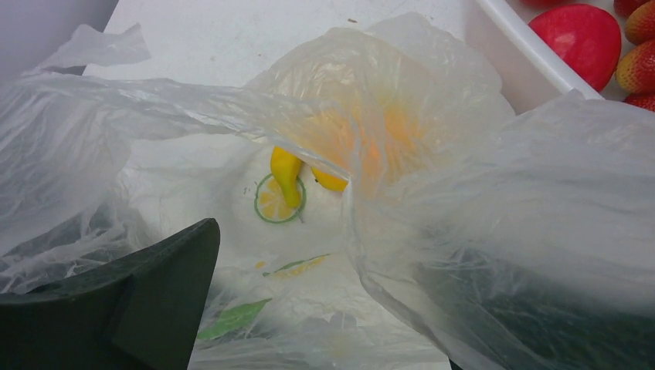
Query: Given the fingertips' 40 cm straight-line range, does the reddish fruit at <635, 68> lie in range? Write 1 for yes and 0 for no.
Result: 1
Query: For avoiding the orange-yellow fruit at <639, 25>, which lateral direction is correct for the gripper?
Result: Left.
